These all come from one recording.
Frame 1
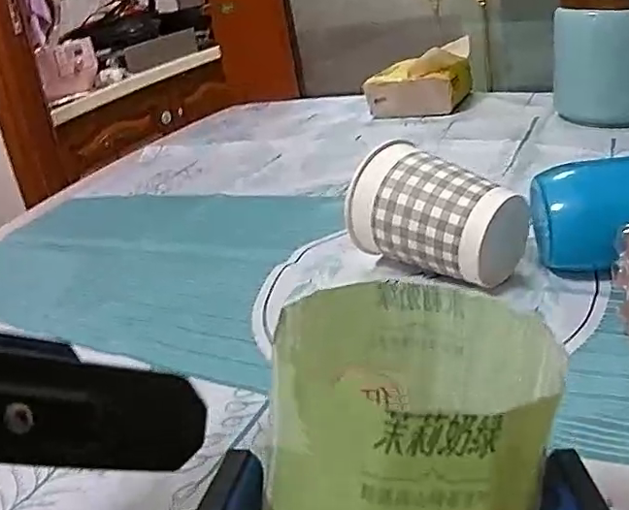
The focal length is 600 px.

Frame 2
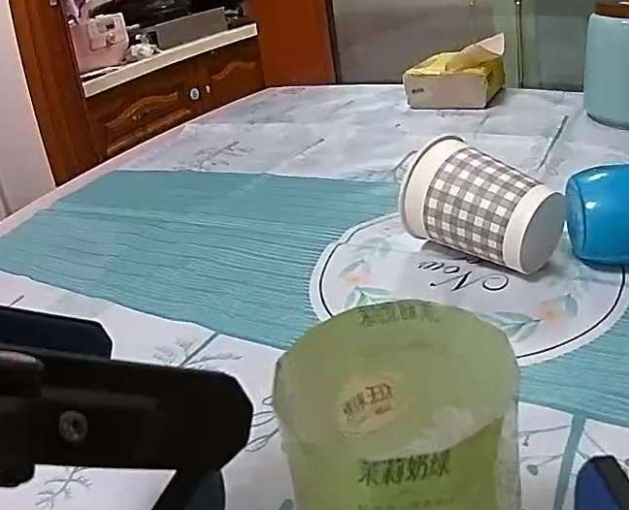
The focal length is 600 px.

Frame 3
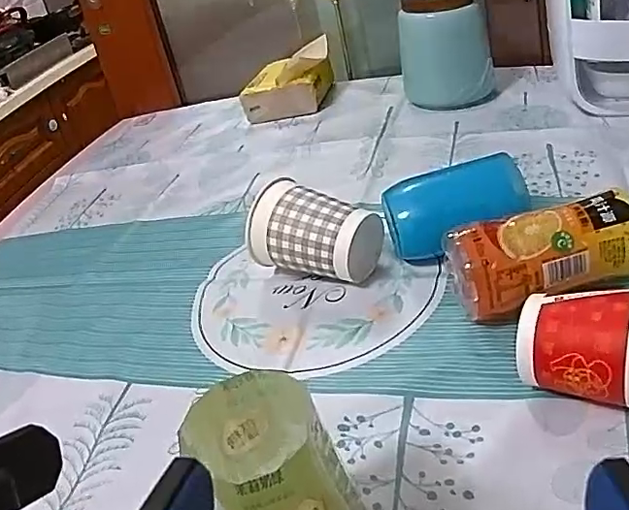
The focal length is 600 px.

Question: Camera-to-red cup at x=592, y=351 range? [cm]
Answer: Around 26.9 cm.

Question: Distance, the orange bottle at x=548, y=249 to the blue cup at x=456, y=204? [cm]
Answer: Around 9.0 cm.

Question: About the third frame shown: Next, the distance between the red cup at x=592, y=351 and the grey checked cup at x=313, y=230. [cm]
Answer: Around 21.7 cm.

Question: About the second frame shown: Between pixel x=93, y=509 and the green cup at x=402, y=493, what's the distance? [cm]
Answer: Around 18.7 cm.

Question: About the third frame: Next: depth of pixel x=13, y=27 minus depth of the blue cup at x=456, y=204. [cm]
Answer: Around 129.7 cm.

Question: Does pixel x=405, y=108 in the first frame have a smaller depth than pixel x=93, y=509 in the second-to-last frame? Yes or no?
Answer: No.

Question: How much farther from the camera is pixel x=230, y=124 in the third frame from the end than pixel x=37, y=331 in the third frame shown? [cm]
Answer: 31.3 cm.

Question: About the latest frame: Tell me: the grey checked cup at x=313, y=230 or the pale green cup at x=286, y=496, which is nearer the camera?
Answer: The pale green cup.

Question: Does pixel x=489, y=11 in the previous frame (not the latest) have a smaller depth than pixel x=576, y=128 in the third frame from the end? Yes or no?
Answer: No.

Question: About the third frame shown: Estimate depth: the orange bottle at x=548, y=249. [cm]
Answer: Around 34.3 cm.

